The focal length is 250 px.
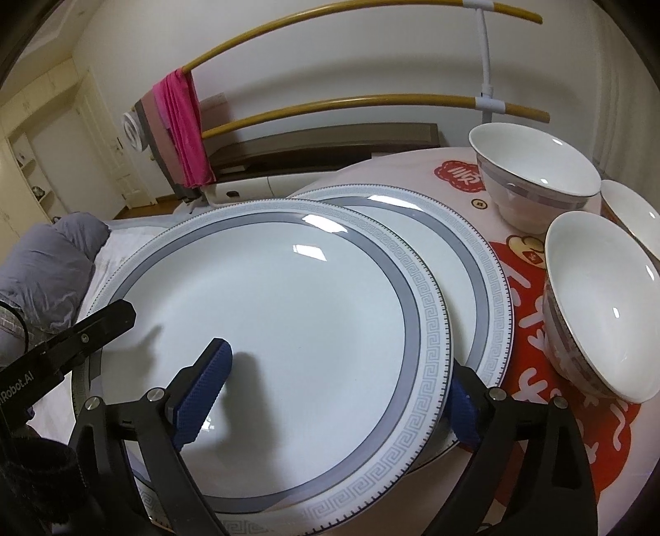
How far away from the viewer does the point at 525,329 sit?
0.363 feet

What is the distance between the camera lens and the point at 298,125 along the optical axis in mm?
1259

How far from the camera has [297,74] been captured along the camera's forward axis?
3.321ft

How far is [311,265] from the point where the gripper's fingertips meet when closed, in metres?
0.044

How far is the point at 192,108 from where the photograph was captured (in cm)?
103.1

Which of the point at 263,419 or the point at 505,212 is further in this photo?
the point at 505,212

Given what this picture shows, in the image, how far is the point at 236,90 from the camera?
1.146 meters

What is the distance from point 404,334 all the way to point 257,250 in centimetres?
10.4

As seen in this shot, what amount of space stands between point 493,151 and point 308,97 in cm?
126.5

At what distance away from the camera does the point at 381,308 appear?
0.376 ft

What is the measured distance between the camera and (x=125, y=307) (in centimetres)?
10.9

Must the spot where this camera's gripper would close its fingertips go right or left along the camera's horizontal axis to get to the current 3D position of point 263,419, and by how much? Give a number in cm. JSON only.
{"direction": "left", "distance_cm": 2.9}

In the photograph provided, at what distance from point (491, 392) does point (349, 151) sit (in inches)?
44.11

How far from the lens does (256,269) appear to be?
154 mm

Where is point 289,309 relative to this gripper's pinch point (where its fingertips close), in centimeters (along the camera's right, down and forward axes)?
(-2.0, -1.6, 0.6)

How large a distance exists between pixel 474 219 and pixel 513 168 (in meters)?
0.066

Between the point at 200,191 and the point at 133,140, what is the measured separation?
2.375ft

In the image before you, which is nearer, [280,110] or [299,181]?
[280,110]

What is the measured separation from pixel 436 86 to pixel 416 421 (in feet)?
4.220

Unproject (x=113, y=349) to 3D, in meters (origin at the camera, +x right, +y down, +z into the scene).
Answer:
(-0.134, 0.049, 0.114)

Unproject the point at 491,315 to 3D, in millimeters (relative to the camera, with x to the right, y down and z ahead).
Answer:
(73, 19, 93)

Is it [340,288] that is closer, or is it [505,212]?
[340,288]

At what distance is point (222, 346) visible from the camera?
0.340ft

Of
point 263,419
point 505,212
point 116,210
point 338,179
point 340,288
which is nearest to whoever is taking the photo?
point 263,419

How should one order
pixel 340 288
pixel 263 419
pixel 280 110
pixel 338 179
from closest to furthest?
pixel 263 419
pixel 340 288
pixel 338 179
pixel 280 110

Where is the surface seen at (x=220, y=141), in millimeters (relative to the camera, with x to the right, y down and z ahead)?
(-711, -881, 1462)

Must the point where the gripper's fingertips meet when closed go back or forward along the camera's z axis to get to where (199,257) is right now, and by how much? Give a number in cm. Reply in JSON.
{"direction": "forward", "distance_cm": 2.9}
